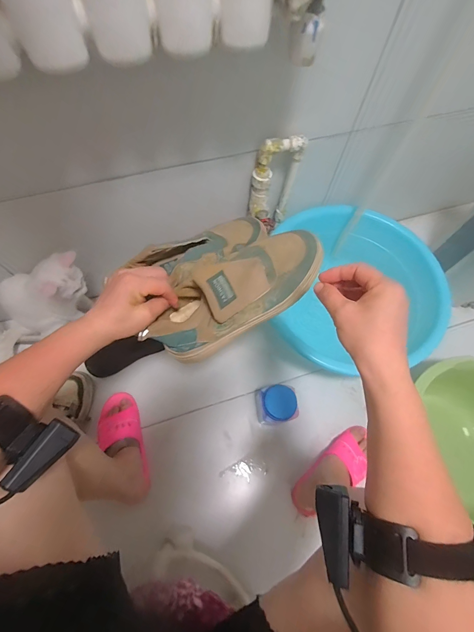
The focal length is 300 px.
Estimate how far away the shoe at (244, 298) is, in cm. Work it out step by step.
Edge pixels: (141, 342), (316, 237)
Physical size parallel to the image plane ≈ 28.1 cm
Size in the image = √((316 − 141)² + (342 − 237)²) = 204 px
Distance from the camera = focal length × physical size / size in the image = 300 × 28.1 / 204 = 41.3 cm
